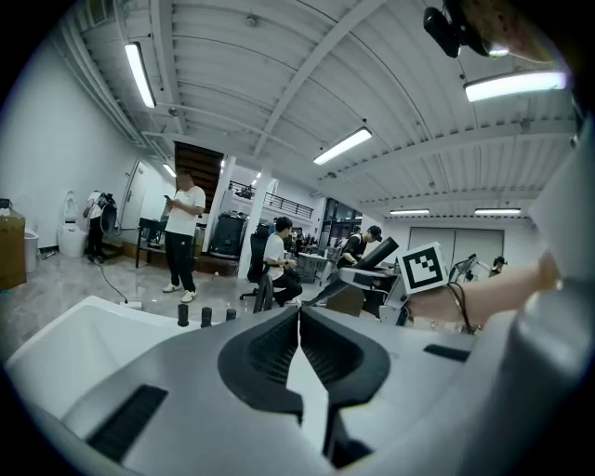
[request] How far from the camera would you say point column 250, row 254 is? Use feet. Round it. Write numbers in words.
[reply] ten feet
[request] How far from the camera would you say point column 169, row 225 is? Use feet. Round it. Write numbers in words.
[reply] five feet
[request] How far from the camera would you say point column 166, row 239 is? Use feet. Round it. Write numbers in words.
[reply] five feet
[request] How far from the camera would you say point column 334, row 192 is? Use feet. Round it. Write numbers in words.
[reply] thirteen feet
